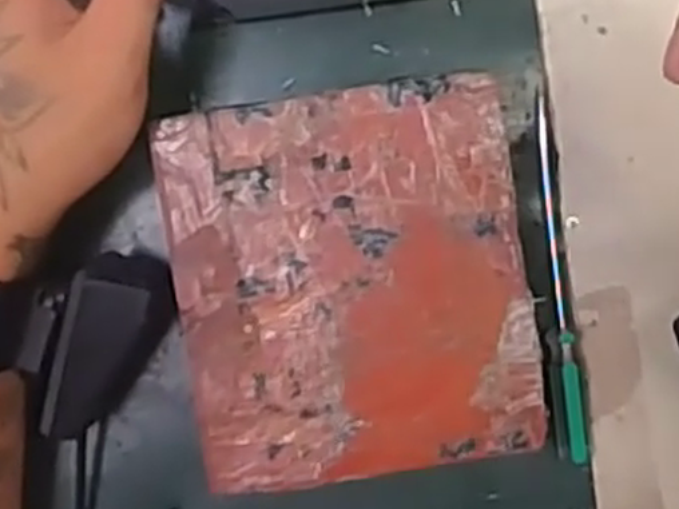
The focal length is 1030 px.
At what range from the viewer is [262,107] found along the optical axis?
38.1 cm

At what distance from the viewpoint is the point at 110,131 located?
0.368m

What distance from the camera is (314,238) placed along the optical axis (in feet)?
1.258

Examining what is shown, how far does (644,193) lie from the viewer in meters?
0.413

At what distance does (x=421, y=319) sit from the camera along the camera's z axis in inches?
15.18

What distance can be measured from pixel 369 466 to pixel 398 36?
0.170 metres

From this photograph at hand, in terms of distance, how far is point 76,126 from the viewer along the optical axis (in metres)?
0.362

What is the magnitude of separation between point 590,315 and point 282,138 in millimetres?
146

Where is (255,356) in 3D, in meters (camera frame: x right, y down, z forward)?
(-0.031, 0.038, 0.390)

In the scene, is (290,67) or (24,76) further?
(290,67)

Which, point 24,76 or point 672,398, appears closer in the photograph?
point 24,76

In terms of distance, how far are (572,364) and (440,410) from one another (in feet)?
0.207

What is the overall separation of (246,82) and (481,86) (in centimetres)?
10.3

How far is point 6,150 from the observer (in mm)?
360

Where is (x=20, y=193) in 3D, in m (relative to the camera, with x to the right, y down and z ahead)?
(-0.108, -0.021, 0.366)

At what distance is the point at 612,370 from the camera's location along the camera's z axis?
16.51 inches

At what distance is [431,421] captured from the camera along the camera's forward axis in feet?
1.273

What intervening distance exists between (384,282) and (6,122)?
0.462 feet

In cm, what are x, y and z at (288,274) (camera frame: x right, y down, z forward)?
(-1.9, 0.7, 38.5)

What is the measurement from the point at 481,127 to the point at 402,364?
0.093 metres
